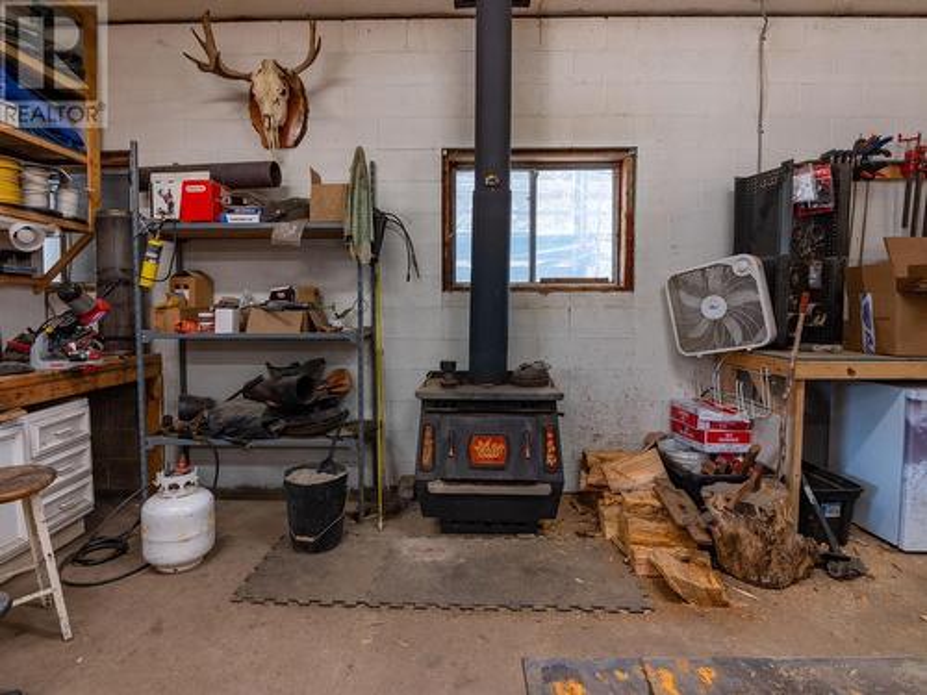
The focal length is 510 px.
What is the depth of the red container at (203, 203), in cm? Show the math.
Edge pixels: (180, 199), (227, 199)
Actual size ≈ 24.3 cm
Size in the image = 227 - 180 = 47 px
Distance from the camera = focal length * actual size / size in the image = 510 * 24.3 / 47 = 263.7 cm
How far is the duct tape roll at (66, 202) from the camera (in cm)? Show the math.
Edge pixels: (67, 186), (67, 217)
Actual size ≈ 16.6 cm
Size in the image = 217 - 186 = 31 px
Distance from the camera = focal length * actual size / size in the image = 510 * 16.6 / 31 = 273.1 cm
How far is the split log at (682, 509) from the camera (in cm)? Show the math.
Edge pixels: (660, 479), (707, 548)
Actual size ≈ 37.7 cm
Size in the image = sqrt((707 - 660)^2 + (548 - 479)^2) = 83 px
Distance from the camera = focal length * actual size / size in the image = 510 * 37.7 / 83 = 231.7 cm
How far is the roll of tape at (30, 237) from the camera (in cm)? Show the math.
Edge pixels: (7, 237), (47, 237)
Actual size ≈ 19.2 cm
Size in the image = 47 - 7 = 40 px
Distance from the camera = focal length * actual size / size in the image = 510 * 19.2 / 40 = 244.8 cm
